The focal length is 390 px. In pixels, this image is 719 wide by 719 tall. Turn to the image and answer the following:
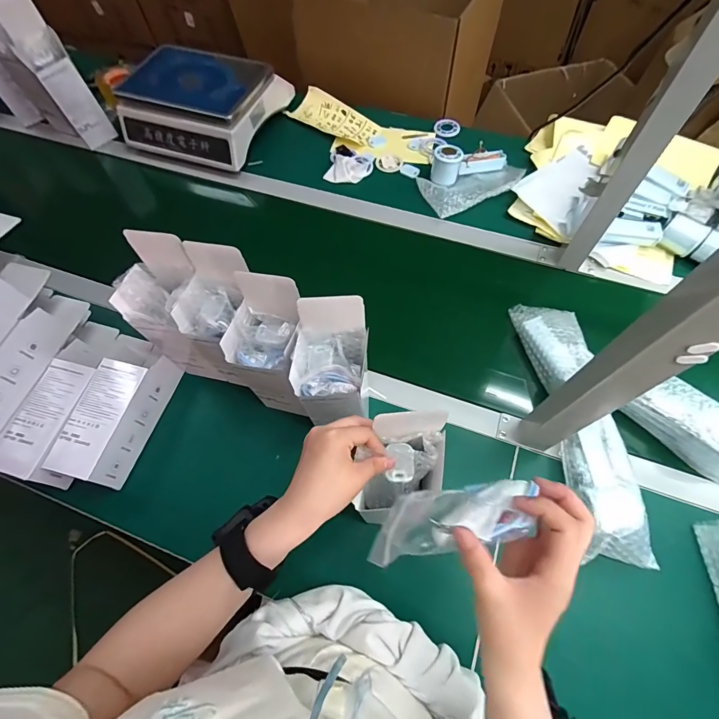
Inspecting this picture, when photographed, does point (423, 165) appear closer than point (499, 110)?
Yes

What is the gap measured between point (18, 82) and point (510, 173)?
105.5cm

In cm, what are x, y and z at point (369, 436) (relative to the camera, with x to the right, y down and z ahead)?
(0.9, 7.3, 36.4)

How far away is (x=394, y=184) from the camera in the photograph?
0.802 m

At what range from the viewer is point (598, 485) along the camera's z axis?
0.489m

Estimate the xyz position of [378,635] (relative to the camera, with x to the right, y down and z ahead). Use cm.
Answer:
(1.9, 26.6, 37.4)

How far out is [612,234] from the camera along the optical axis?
0.701 m

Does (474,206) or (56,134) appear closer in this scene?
(474,206)

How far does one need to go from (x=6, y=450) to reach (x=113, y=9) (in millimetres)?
1657

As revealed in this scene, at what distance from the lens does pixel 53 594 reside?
1320 mm

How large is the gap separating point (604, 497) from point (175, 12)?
1.808 m

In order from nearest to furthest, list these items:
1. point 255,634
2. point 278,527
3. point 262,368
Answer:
point 278,527
point 255,634
point 262,368

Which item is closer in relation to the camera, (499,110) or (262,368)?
(262,368)

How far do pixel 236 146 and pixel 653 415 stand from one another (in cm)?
85.4

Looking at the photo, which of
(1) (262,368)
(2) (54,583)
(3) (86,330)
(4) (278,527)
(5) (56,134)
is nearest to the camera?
(4) (278,527)

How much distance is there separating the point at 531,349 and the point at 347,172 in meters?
0.508

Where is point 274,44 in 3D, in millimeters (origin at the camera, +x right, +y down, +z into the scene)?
(-300, -1105, 1363)

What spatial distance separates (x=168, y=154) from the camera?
2.764ft

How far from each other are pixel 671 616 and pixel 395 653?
15.42 inches

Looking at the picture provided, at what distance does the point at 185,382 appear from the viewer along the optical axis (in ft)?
2.037

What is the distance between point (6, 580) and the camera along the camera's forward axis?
129.9 centimetres

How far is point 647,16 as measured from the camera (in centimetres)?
136.2

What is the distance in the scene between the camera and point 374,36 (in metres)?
0.929
